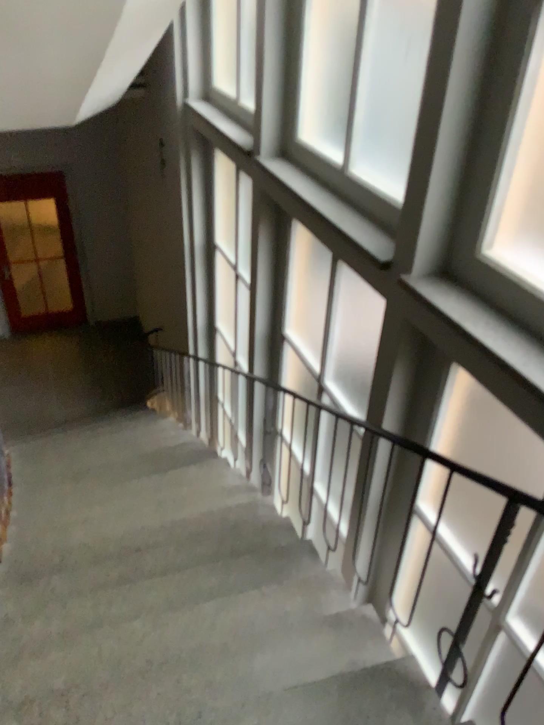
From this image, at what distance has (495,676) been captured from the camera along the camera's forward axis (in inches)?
73.3

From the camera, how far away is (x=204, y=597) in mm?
2676

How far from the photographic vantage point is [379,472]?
2.64 m

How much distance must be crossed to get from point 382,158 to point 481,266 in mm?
728

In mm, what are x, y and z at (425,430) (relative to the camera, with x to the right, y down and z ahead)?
(694, 341, 2668)

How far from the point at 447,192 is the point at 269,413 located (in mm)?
2060

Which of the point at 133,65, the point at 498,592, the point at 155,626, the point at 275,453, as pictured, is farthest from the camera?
the point at 133,65

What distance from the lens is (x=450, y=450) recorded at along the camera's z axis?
8.38ft

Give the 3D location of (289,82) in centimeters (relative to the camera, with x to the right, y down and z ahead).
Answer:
(10, -153, 333)

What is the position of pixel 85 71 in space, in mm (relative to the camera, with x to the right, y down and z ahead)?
(-1200, -1833, 3826)

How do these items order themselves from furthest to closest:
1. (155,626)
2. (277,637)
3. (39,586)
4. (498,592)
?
(39,586)
(155,626)
(277,637)
(498,592)

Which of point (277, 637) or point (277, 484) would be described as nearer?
point (277, 637)

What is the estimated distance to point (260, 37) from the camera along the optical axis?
362 centimetres

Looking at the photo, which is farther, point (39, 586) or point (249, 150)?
point (249, 150)

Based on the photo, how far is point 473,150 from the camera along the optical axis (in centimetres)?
202

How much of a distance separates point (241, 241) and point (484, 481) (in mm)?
3288

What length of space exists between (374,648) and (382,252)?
158 cm

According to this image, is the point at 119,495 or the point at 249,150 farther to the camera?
the point at 119,495

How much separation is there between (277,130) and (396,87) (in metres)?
1.30

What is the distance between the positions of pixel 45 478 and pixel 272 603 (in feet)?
9.63

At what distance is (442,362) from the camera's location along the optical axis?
2.43 meters

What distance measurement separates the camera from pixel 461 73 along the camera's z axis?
1.90 m

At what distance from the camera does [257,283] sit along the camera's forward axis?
13.9 ft
